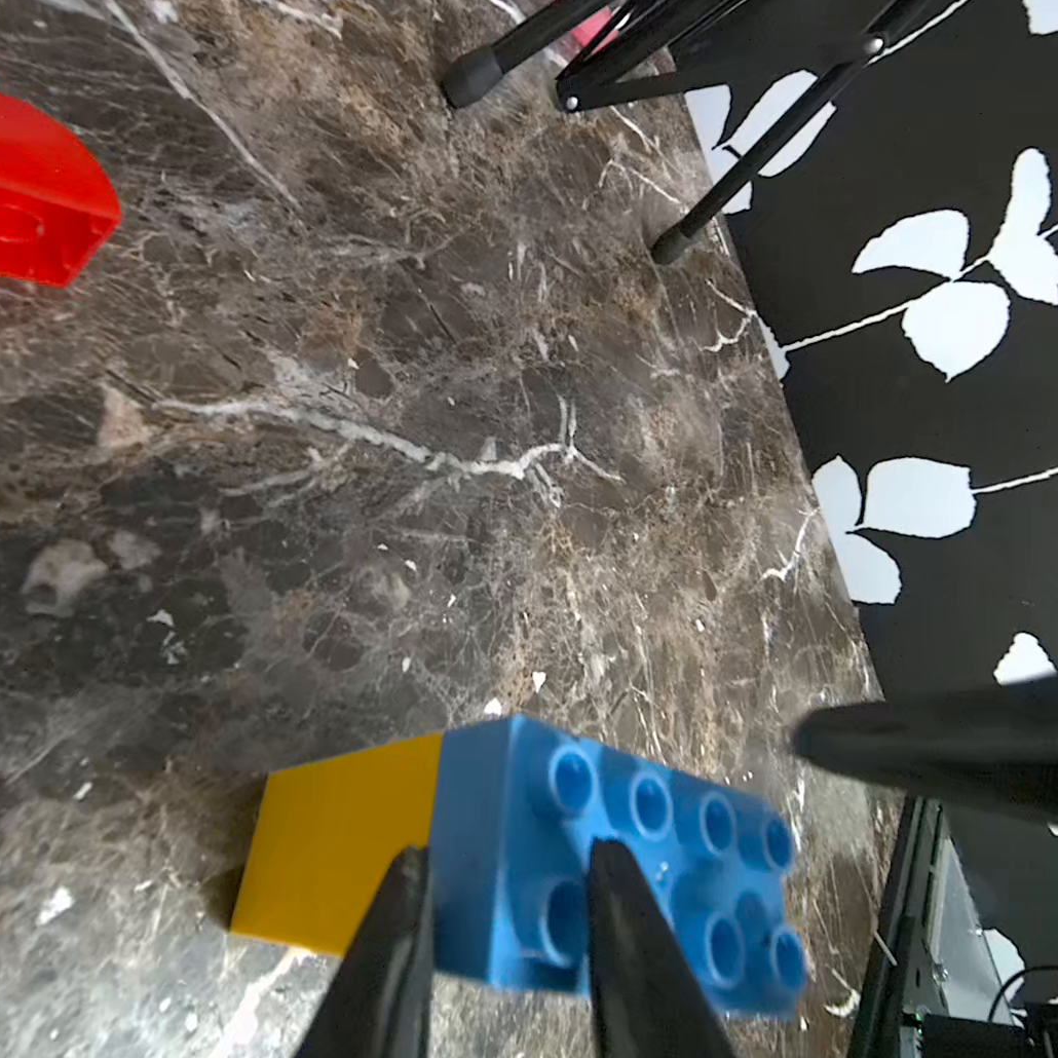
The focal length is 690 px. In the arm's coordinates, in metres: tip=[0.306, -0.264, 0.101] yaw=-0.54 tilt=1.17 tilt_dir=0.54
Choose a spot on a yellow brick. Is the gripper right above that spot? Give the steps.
Yellow brick: at (329, 848)
Spot straight below the gripper: (499, 872)
Offset right in the image ≈ 0.006 m, ignoring height (the point only appears left of the landing spot because of the viewpoint)
Offset up in the image ≈ 0.004 m
Image right, in the arm's axes = (cos(yaw), sin(yaw)) = (cos(-0.54), sin(-0.54)) = (0.858, -0.514)
Image up, in the arm's axes = (-sin(yaw), cos(yaw)) = (0.514, 0.858)
Move = offset right × image right + offset up × image up = 0.006 × (0.858, -0.514) + 0.004 × (0.514, 0.858) = (0.007, 0.000) m
Target = tip + move = (0.306, -0.264) + (0.007, 0.000) = (0.313, -0.264) m
Length of the move = √(0.007² + 0.000²) = 0.007 m
Lined up (within 0.02 m)? 0.007 < 0.02, so yes
